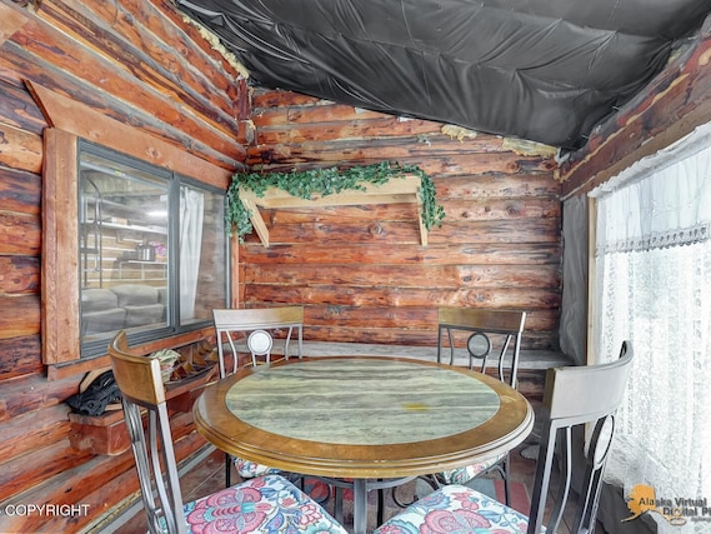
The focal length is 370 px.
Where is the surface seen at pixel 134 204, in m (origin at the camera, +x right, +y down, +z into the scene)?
(-1.43, -0.40, 2.36)

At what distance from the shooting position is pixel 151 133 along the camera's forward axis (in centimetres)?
238

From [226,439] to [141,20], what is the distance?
2.56m

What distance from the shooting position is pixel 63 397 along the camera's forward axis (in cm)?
182

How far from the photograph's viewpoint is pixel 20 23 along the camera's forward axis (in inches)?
60.4

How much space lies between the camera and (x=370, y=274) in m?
3.27

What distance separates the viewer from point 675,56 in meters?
1.51

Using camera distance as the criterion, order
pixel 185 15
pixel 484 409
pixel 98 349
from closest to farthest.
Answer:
pixel 484 409 → pixel 98 349 → pixel 185 15

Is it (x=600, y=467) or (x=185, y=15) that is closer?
(x=600, y=467)

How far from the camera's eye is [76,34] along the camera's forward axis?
1.85m

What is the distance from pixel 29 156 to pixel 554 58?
252 cm

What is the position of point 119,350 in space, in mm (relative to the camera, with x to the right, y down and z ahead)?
(-682, 242, 1052)

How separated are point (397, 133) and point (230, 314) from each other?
2091 millimetres

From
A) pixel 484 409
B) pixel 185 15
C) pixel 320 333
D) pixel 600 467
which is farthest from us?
pixel 320 333

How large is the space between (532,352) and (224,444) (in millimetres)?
2579

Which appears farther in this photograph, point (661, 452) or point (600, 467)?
point (661, 452)

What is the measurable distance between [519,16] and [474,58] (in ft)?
1.42

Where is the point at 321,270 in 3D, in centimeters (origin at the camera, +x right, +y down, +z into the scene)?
(-31, 4, 336)

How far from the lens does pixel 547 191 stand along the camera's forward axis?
2927mm

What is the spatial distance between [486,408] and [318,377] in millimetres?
715

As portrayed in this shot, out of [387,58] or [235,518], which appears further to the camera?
[387,58]

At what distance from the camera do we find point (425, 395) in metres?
1.38

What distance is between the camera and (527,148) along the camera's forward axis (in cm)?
292
